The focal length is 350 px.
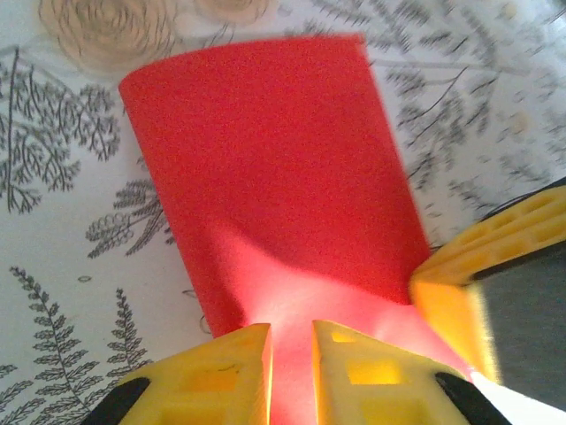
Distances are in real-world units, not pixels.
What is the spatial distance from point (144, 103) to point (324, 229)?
0.239ft

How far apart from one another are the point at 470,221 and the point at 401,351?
9.9 centimetres

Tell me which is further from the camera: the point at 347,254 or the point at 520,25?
the point at 520,25

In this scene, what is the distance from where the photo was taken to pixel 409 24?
0.146 metres

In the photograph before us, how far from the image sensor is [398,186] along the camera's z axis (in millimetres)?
138

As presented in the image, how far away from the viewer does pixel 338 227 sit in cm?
12.7

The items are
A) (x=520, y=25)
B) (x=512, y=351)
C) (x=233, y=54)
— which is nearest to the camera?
(x=512, y=351)

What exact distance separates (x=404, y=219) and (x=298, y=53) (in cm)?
7.6

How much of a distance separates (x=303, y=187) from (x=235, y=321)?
0.051 metres

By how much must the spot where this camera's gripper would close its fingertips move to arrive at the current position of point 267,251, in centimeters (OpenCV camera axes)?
(-0.8, -2.1, 2.3)

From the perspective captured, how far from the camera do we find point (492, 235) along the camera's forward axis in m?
0.117

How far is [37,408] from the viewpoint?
9.6 cm

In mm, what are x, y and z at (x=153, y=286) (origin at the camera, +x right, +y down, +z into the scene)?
(-42, 23, 108)

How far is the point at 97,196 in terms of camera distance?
0.343 feet

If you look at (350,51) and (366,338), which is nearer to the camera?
(366,338)

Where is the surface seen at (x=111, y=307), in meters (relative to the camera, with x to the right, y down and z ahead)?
(-0.053, 0.029, 0.104)

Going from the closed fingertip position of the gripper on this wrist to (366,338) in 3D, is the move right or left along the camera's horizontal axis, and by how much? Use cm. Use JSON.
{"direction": "right", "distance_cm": 1.7}

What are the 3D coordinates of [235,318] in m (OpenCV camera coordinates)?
(-0.016, 0.034, 0.113)

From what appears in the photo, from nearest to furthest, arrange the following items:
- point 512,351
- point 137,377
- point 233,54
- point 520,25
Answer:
point 137,377 → point 512,351 → point 233,54 → point 520,25

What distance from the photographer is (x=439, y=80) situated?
14.9 cm

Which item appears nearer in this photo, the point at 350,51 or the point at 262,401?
the point at 262,401

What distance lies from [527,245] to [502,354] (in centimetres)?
3.3

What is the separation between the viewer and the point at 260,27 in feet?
0.408

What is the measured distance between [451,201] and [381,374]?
98 millimetres

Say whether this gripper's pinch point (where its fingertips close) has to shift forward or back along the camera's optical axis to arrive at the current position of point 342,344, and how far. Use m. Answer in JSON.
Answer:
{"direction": "back", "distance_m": 0.018}

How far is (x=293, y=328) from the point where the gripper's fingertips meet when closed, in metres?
0.026

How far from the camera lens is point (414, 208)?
140mm
